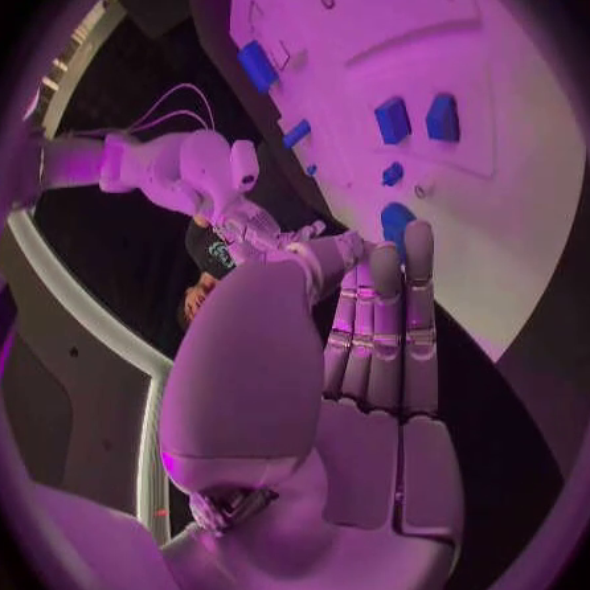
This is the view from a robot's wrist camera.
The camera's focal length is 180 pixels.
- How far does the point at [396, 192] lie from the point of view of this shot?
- Depth: 13.3 centimetres.
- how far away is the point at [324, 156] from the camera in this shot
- The point at [324, 156] sits about 20.8 centimetres away.
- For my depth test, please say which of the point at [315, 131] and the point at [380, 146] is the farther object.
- the point at [315, 131]
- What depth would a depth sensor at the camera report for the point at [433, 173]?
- 8.7 centimetres, roughly.
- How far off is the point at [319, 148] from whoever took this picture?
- Around 20.8 centimetres.
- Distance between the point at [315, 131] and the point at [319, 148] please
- Straight line: 2.2 centimetres.
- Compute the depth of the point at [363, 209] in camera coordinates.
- Roughly 20.6 centimetres from the viewpoint.
